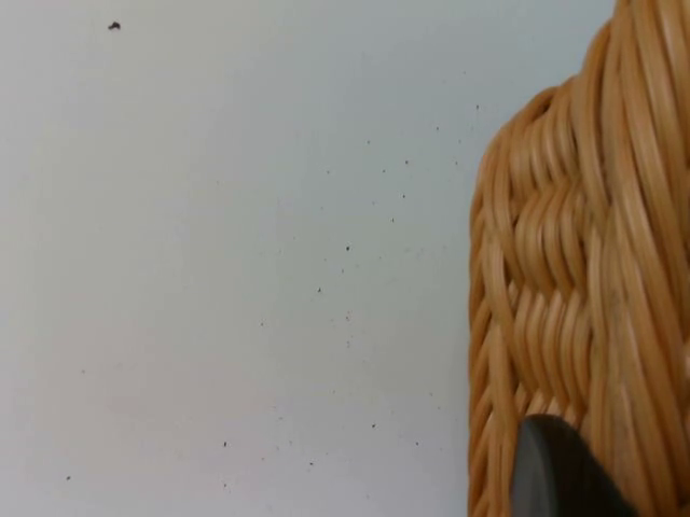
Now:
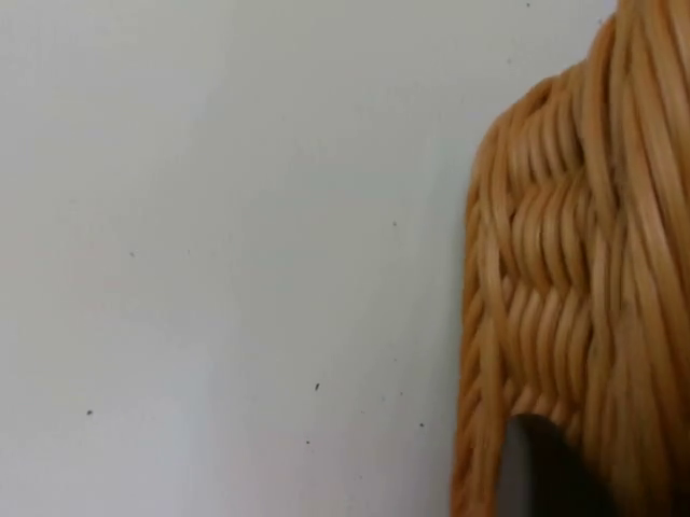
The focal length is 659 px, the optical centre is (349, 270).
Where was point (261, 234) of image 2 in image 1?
[172, 348]
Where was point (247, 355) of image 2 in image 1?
[173, 429]
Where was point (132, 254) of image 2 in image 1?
[88, 373]
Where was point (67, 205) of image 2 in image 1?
[45, 349]
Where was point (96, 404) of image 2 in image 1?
[75, 473]
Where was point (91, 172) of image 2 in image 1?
[58, 327]
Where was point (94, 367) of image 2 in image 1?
[71, 449]
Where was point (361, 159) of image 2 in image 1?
[235, 290]
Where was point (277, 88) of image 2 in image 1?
[172, 256]
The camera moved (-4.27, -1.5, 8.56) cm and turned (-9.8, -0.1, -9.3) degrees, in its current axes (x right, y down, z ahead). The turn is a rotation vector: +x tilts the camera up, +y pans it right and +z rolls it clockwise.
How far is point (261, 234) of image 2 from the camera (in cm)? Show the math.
Match in image 1: (172, 348)
Lens distortion: small
Without the rotation = (172, 348) rotated by (9.8, 0.1, 9.3) degrees = (172, 206)
Disparity in x = 172 - 261 = -89 px
Pixels from centre = 172 - 349 = -177 px
Depth = (focal length * move right - pixels from centre * move ahead) / disparity = (659 * (-4.27) - (-177) * 8.56) / (-89) = (-2813.93 - (-1515.12)) / (-89) = -1298.81 / (-89) = 14.6 cm
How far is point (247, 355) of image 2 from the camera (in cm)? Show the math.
Match in image 1: (173, 429)
Lens distortion: small
Without the rotation = (173, 429) rotated by (9.8, 0.1, 9.3) degrees = (164, 284)
Disparity in x = 164 - 247 = -83 px
Pixels from centre = 164 - 349 = -185 px
Depth = (focal length * move right - pixels from centre * move ahead) / disparity = (659 * (-4.27) - (-185) * 8.56) / (-83) = (-2813.93 - (-1583.6)) / (-83) = -1230.33 / (-83) = 14.8 cm
